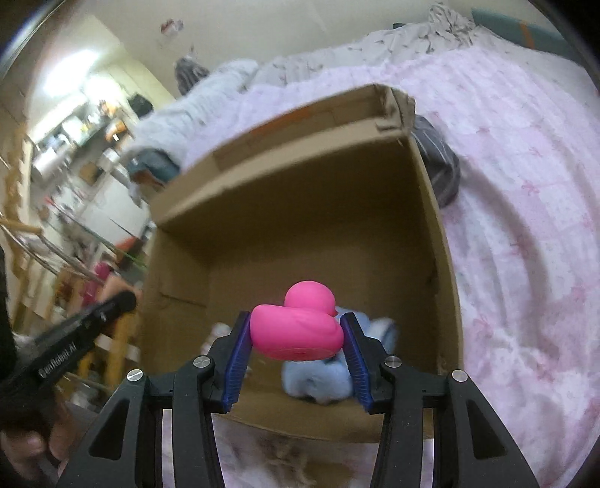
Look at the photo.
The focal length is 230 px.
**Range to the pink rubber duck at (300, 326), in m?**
0.097 m

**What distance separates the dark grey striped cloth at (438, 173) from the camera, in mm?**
187 mm

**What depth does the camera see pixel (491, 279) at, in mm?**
163 mm

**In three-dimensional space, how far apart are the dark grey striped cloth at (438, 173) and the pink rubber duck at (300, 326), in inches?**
8.0 in

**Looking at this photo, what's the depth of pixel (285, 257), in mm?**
267 mm

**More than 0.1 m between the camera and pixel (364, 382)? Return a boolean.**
false

